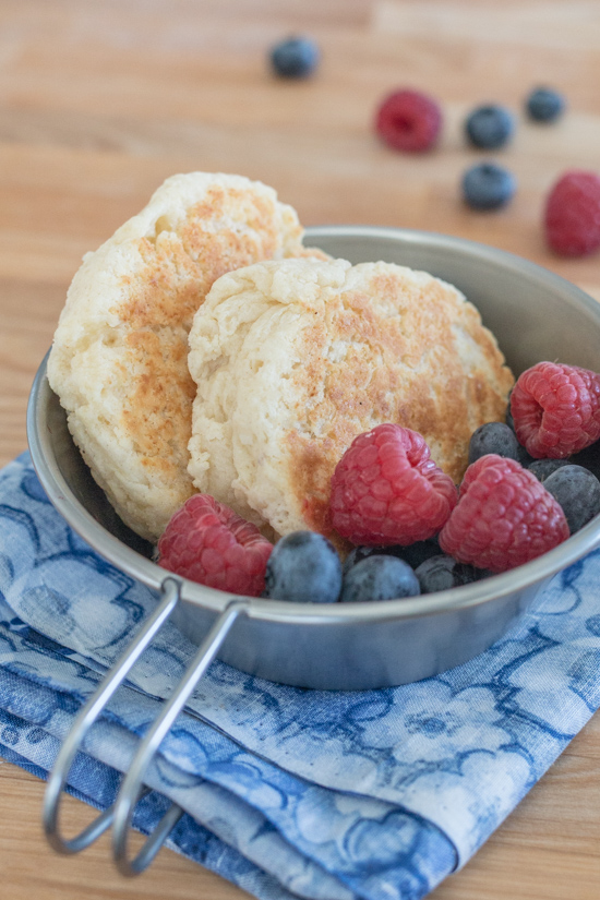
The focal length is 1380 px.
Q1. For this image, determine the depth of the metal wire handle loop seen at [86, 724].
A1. About 22.1 cm from the camera.

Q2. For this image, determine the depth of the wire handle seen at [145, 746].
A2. About 21.9 cm from the camera.

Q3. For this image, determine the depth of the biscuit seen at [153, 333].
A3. About 29.1 cm from the camera.

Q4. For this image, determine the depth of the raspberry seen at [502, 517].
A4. About 25.6 cm from the camera.

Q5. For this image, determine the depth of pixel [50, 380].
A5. About 28.1 cm from the camera.

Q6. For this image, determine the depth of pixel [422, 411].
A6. About 29.8 cm from the camera.

